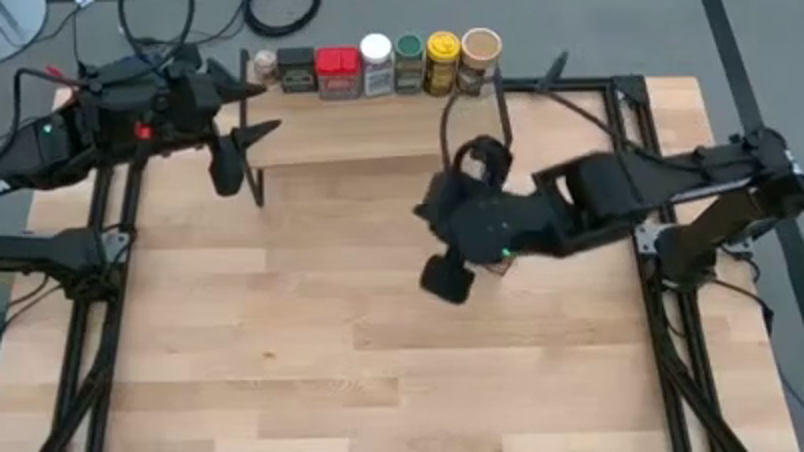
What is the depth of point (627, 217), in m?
0.557
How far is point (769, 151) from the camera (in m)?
0.614
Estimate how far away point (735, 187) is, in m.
0.615
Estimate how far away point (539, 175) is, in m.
0.591
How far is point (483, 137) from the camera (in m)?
0.707
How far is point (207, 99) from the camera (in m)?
0.698
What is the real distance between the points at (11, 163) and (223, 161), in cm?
22.0
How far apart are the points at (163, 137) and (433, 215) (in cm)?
32.5
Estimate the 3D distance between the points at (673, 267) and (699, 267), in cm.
3.5
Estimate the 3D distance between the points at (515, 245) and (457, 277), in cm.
12.8
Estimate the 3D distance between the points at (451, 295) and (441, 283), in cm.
2.1
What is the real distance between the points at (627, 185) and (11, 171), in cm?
61.8
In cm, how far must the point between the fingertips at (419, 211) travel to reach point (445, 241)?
7.9
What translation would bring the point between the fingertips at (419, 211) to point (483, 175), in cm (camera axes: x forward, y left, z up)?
-5.1, -6.8, 4.3
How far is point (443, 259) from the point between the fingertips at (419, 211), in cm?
11.3
